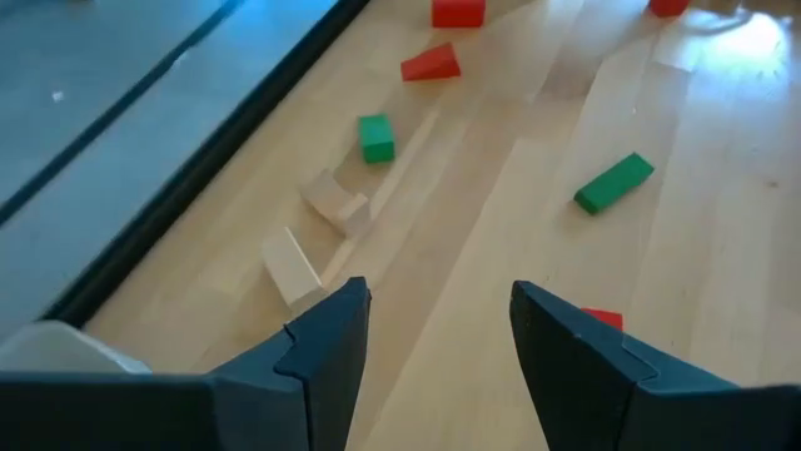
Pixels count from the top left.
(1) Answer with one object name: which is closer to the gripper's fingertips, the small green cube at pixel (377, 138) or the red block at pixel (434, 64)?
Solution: the small green cube
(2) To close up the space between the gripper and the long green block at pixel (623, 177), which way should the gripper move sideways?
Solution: right
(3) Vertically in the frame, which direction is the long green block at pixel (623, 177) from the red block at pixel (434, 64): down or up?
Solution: down
